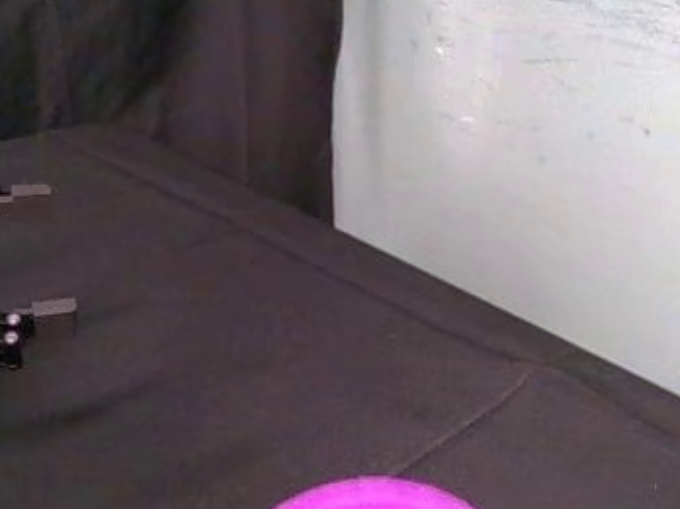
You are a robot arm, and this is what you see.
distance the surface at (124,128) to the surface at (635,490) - 63.3 centimeters.
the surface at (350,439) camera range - 39.0 centimeters.
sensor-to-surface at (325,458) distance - 37.6 centimeters.
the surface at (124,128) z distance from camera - 81.7 centimeters.
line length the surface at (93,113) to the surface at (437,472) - 60.2 centimeters.
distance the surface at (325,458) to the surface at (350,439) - 2.0 centimeters.
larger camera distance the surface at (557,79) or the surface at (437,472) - The surface at (557,79).
